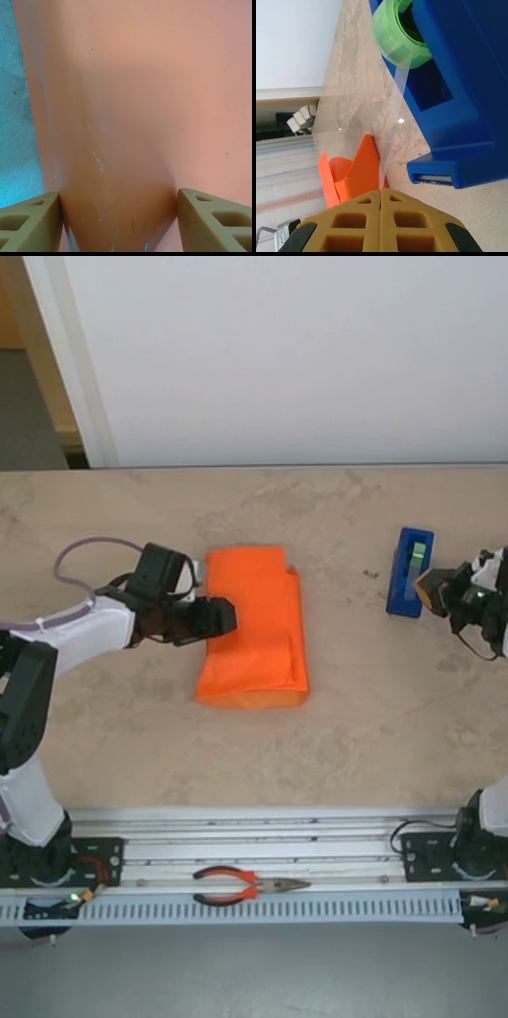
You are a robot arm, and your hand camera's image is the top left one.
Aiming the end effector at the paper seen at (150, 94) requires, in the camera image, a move up.
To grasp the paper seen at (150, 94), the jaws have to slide right.
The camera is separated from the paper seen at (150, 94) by 3.1 in.
